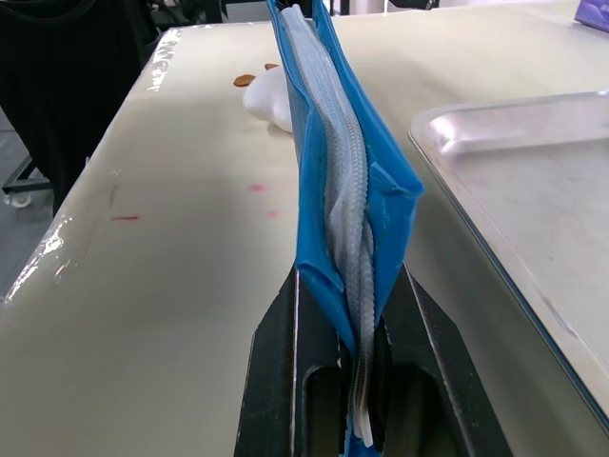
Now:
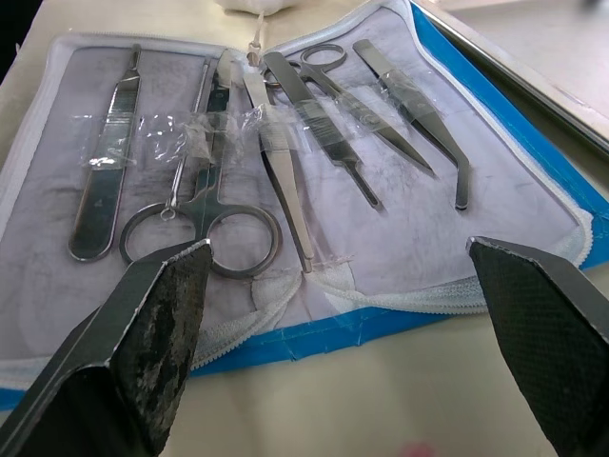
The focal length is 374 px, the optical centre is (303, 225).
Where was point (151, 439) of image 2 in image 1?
on the gripper
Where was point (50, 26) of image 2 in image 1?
[118, 158]
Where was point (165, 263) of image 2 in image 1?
on the gripper
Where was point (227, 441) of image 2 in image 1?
out of view
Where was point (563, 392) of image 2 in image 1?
on the gripper
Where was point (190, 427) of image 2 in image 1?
out of view
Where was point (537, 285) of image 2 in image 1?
on the gripper
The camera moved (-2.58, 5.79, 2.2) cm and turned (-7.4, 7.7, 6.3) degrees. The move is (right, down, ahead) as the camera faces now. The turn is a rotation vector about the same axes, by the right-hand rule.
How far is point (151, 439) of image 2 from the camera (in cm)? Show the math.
In image 1: it moves with the camera, so can't triangulate
Depth ~ 6.2 cm
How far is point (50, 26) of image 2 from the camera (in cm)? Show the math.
In image 1: (118, 158)
Lens distortion: small
Without the rotation = (118, 158) rotated by (7.4, -7.7, -6.3) degrees = (33, 125)
Disparity in y = 125 - 26 = 99 px
Pixels from centre = 125 - 225 = -100 px
Depth = (focal length * move down - pixels from centre * move ahead) / disparity = (374 * 5.79 - (-100) * 2.2) / 99 = (2165.46 - (-220)) / 99 = 2385.46 / 99 = 24.1 cm
